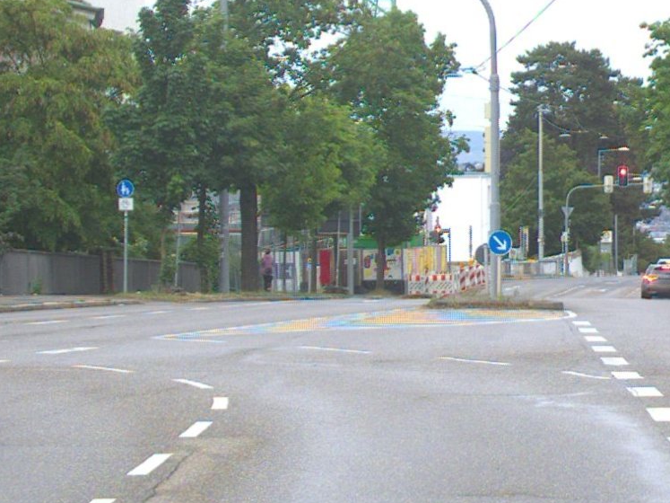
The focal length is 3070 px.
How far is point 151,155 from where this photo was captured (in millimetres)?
78533

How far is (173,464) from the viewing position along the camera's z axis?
18413mm

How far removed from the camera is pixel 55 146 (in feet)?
264

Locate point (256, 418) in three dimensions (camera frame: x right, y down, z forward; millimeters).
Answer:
(-569, 1206, 22508)

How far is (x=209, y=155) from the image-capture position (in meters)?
78.2

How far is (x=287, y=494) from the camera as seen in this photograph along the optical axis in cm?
1667

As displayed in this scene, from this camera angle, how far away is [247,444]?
65.1 ft

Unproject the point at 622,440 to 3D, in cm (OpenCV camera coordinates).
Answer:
(192, 125, 2048)

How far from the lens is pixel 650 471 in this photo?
1795 centimetres

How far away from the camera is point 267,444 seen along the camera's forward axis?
1987cm

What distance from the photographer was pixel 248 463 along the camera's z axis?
1836 cm
